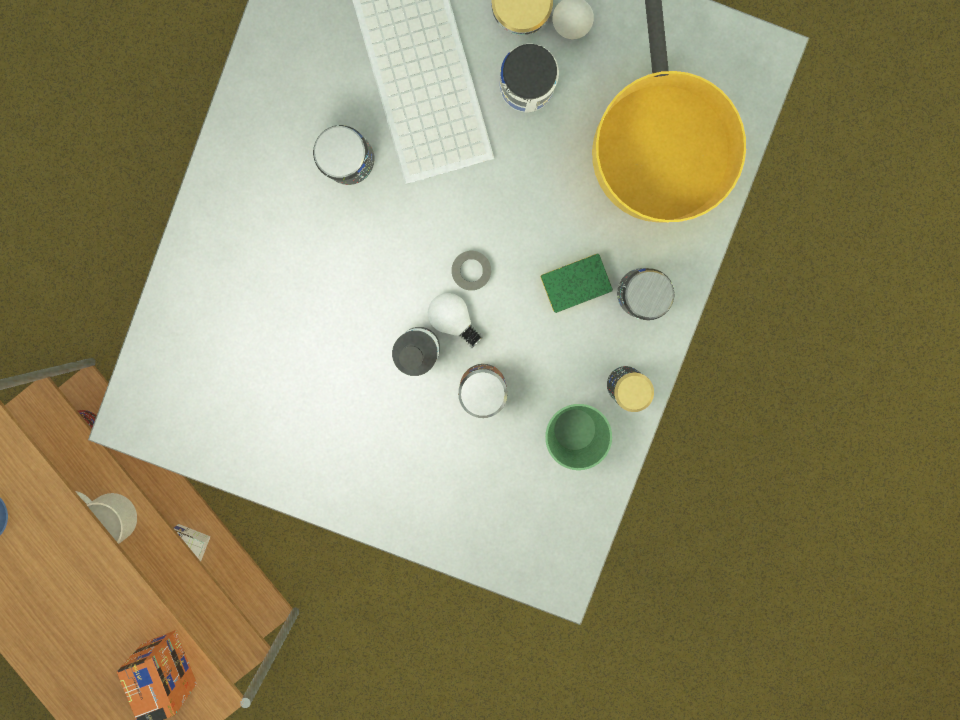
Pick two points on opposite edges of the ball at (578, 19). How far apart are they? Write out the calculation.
Actual size ~ 5.5 cm
Edges: (553, 19), (593, 19)
Apparent size = 593 - 553 = 40 px
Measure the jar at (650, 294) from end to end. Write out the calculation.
Actual size ~ 7.6 cm
Edges: (617, 294), (673, 294)
Apparent size = 673 - 617 = 56 px
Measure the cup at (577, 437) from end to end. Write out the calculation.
Actual size ~ 9.3 cm
Edges: (545, 437), (611, 437)
Apparent size = 611 - 545 = 66 px
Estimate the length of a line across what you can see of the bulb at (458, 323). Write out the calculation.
Actual size ~ 8.7 cm
Edges: (434, 299), (477, 342)
Apparent size = sqrt((477 - 434)**2 + (342 - 299)**2) = 61 px
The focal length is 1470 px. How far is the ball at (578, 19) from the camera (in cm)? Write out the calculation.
Depth = focal length * actual size / apparent size = 1470 * 5.5 / 40 = 202.1 cm
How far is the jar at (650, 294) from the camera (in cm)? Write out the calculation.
Depth = focal length * actual size / apparent size = 1470 * 7.6 / 56 = 199.5 cm
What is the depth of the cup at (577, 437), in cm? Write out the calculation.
Depth = focal length * actual size / apparent size = 1470 * 9.3 / 66 = 207.1 cm
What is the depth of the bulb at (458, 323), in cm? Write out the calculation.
Depth = focal length * actual size / apparent size = 1470 * 8.7 / 61 = 209.7 cm
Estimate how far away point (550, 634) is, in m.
3.03
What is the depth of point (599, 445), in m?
2.05
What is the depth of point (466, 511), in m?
2.11
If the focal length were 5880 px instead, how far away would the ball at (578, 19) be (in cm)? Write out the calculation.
Depth = focal length * actual size / apparent size = 5880 * 5.5 / 40 = 808.5 cm
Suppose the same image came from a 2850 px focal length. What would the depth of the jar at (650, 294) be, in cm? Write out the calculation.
Depth = focal length * actual size / apparent size = 2850 * 7.6 / 56 = 386.8 cm
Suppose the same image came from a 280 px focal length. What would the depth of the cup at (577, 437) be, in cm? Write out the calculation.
Depth = focal length * actual size / apparent size = 280 * 9.3 / 66 = 39.5 cm
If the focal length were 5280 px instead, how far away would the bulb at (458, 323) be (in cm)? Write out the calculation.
Depth = focal length * actual size / apparent size = 5280 * 8.7 / 61 = 753.0 cm
